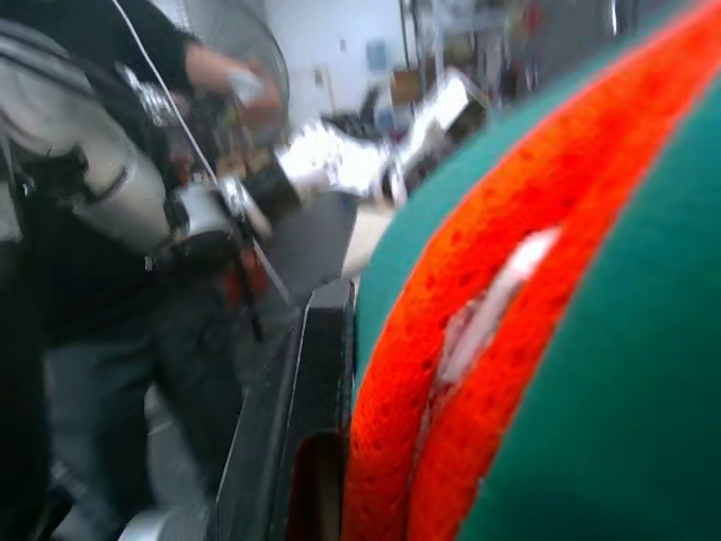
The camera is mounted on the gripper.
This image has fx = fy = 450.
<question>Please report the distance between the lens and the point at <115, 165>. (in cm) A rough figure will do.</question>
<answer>31 cm</answer>
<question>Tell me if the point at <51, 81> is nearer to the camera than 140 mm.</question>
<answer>nope</answer>
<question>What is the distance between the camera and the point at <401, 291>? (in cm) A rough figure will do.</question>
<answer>6 cm</answer>
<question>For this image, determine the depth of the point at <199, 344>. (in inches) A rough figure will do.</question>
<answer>34 in</answer>
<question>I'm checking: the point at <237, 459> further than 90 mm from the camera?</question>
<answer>nope</answer>
